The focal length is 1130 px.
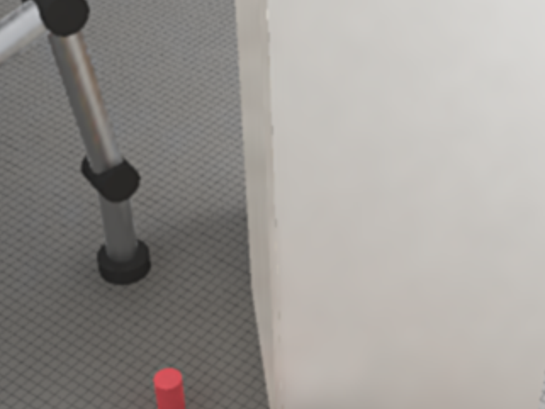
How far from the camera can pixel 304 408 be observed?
4.459 feet

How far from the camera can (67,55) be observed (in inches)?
56.03

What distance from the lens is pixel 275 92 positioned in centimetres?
105.7

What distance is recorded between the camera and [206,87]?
206.7 cm

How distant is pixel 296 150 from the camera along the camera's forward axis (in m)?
1.104

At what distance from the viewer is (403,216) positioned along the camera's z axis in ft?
3.864

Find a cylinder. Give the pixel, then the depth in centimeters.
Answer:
(170, 394), 146.3 centimeters

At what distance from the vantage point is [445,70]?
41.83 inches
